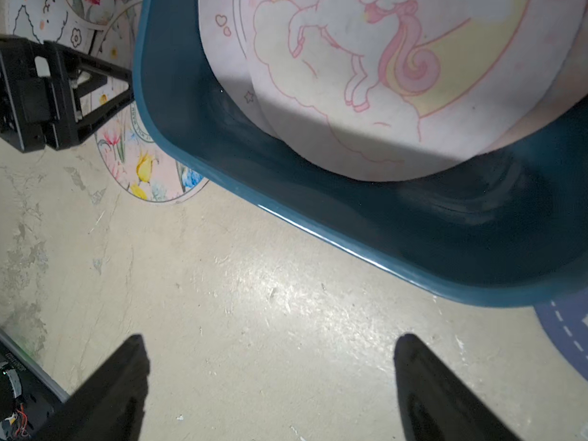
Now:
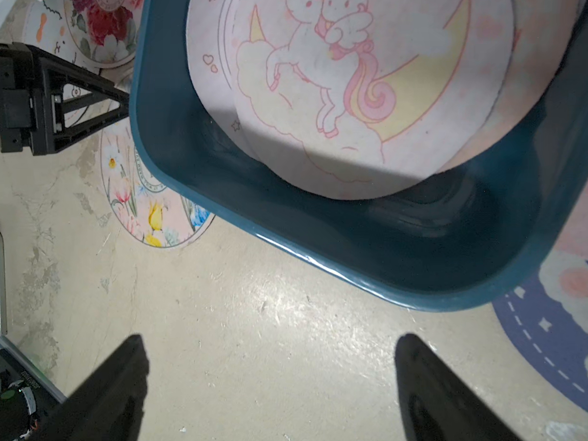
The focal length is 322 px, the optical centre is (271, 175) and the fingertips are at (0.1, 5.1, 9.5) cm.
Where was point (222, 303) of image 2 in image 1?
[227, 288]
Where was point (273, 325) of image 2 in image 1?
[283, 313]
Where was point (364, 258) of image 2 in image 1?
[392, 244]
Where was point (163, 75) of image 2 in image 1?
[170, 37]
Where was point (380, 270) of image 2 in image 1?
[410, 258]
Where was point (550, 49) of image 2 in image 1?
out of view
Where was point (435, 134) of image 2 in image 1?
[483, 110]
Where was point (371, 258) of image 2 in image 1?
[400, 244]
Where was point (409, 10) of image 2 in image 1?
out of view
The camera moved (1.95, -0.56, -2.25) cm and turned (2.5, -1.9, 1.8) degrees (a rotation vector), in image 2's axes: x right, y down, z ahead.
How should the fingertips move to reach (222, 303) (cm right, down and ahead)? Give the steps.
Match in image 1: (227, 288)
Lens distortion: small
Corrected for the turn = (227, 288) rotated by (-2.5, 1.9, -1.8) degrees = (241, 305)
Shift in x = 241 - 222 = 19 px
Pixels from centre = 241 - 271 = -30 px
Depth = (focal length * move right - pixels from centre * move ahead) / shift = (322 * 1.95 - (-30) * (-2.25)) / 19 = (627.9 - 67.5) / 19 = 560.4 / 19 = 29.5 cm
Right of the camera ≈ -4.5 cm
Down from the camera ≈ 10.9 cm
Offset = (right, down, depth) - fingertips = (-4.5, 10.9, 29.5) - (0.1, 5.1, 9.5) = (-4.6, 5.8, 20.0) cm
Between the fingers? no
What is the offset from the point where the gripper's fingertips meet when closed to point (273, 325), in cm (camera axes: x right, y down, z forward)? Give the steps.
Match in image 1: (283, 313)
Lens distortion: small
Corrected for the turn = (283, 313) rotated by (-2.5, 1.9, -1.8) degrees = (299, 330)
Shift in x = 299 - 273 = 26 px
Pixels from centre = 299 - 271 = 28 px
Depth = (focal length * move right - pixels from centre * move ahead) / shift = (322 * 1.95 - 28 * (-2.25)) / 26 = (627.9 - (-63)) / 26 = 690.9 / 26 = 26.6 cm
Right of the camera ≈ 0.2 cm
Down from the camera ≈ 11.6 cm
Offset = (right, down, depth) - fingertips = (0.2, 11.6, 26.6) - (0.1, 5.1, 9.5) = (0.1, 6.5, 17.1) cm
Between the fingers? no
